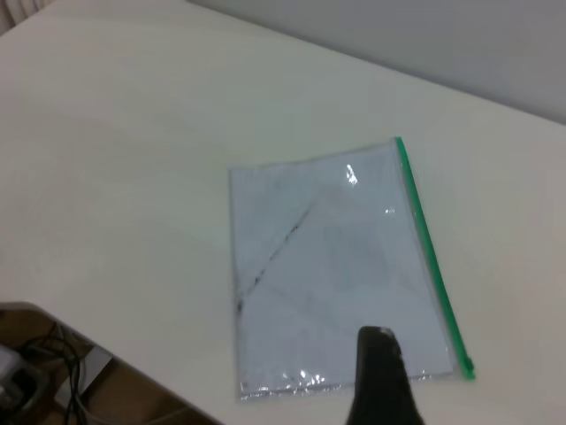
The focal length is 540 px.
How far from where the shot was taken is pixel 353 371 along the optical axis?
54.2 centimetres

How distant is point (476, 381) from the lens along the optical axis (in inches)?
20.89

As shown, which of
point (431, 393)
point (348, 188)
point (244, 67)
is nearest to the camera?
point (431, 393)

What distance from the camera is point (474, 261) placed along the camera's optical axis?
0.613 metres

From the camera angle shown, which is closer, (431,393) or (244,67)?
(431,393)

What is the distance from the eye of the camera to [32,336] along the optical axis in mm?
1400

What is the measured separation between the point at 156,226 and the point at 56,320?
0.511 feet

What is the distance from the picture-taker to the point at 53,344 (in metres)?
1.386

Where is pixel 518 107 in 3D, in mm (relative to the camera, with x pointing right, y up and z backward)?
(341, 156, -771)

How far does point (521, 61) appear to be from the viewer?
0.715 meters

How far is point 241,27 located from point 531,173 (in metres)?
0.512

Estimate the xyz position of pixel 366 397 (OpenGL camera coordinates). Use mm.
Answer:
(15, -32, -94)

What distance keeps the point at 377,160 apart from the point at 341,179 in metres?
0.057

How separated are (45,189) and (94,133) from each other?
0.367 feet

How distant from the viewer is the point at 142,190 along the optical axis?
0.701 meters

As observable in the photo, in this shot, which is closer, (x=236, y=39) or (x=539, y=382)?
(x=539, y=382)

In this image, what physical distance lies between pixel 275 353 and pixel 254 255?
0.407ft

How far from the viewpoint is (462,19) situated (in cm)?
71.3

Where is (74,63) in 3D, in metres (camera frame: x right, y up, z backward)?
(-0.326, 0.246, -0.869)

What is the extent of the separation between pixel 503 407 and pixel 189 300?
0.335 meters

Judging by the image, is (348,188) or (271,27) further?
(271,27)

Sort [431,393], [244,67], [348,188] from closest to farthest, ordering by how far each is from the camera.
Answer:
[431,393] < [348,188] < [244,67]

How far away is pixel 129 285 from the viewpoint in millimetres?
616
